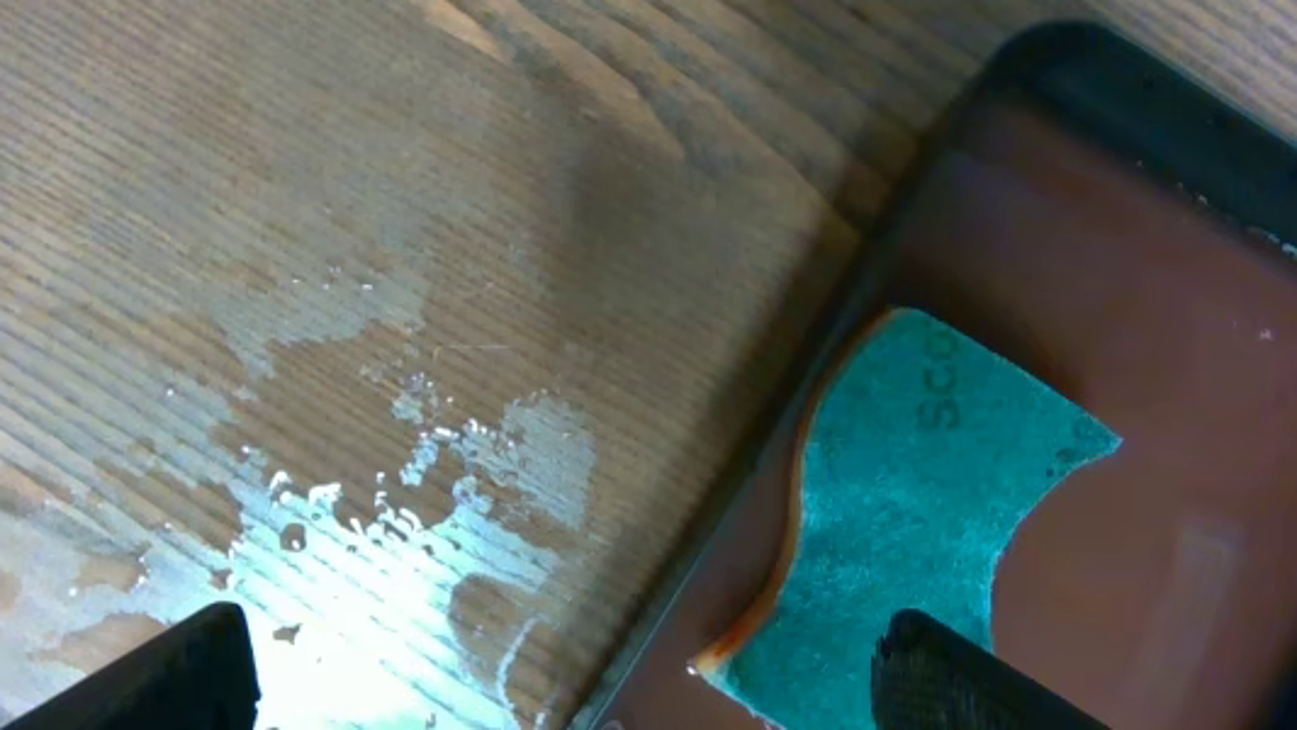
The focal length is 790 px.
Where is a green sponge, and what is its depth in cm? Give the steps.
Pixel: (945, 441)
Edge pixels: (778, 723), (1007, 361)
Size in the image = √((1007 - 778)² + (723 - 361)²) = 428 px
Real size ≈ 11.3 cm
Distance = focal length · real size / size in the image = 790 · 11.3 / 428 = 20.9 cm
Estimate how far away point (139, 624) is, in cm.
23.8
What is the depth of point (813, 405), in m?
0.213
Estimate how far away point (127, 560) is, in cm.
23.8
